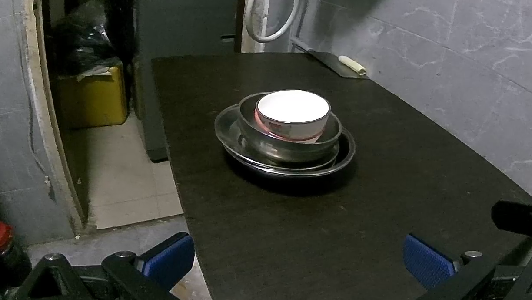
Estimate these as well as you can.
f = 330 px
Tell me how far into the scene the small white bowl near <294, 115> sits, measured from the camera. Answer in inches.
About 14.3 inches

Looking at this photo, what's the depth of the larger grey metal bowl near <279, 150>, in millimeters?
About 354 millimeters

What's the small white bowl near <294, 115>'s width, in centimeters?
About 8.3 centimeters

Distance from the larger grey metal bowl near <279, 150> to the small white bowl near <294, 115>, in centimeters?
About 4.4 centimeters

